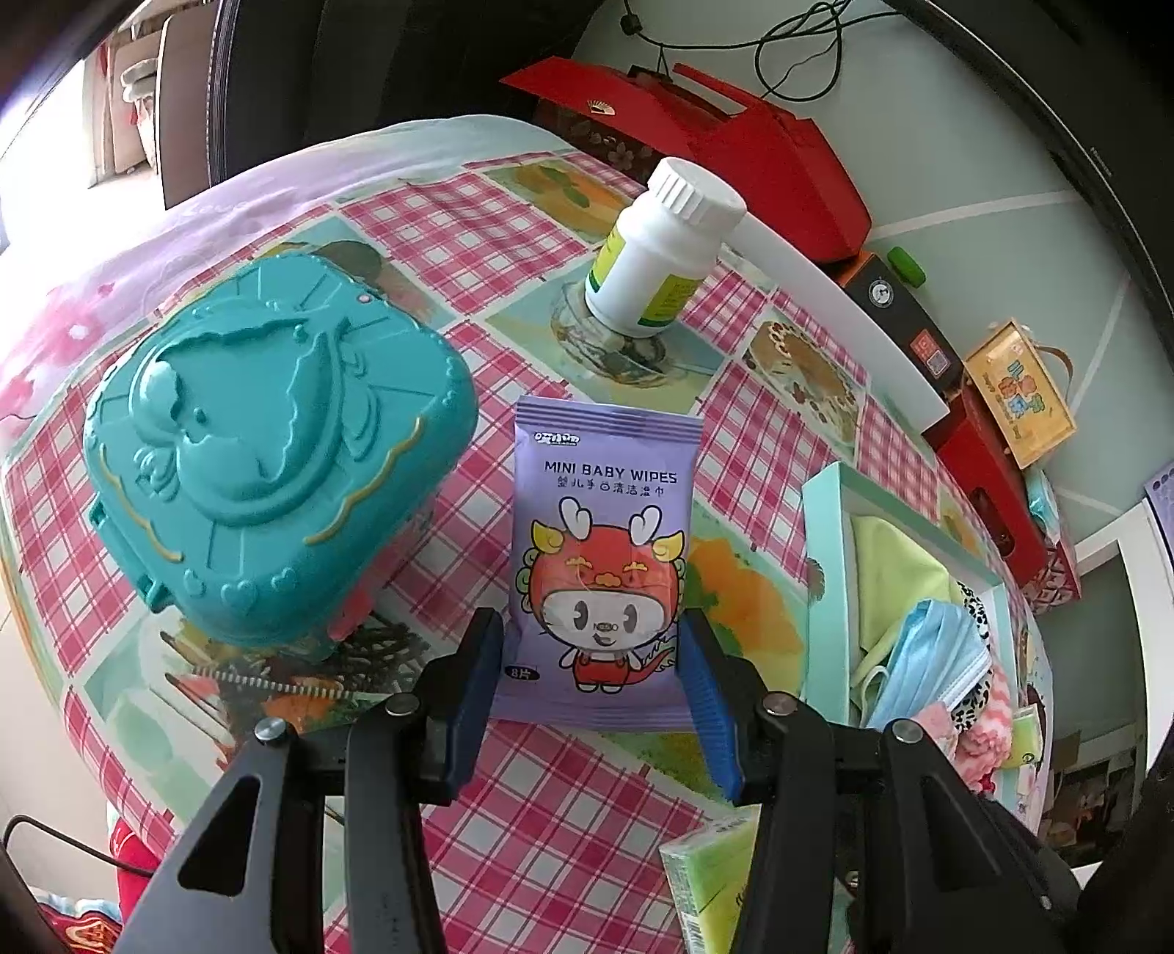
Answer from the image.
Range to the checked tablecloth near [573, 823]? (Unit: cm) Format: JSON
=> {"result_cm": 13.0}
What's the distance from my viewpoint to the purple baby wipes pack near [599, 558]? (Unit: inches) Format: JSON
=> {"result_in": 4.9}
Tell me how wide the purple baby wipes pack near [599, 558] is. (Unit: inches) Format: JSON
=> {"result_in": 1.9}
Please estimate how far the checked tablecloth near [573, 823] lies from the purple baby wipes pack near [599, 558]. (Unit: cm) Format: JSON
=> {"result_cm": 9.8}
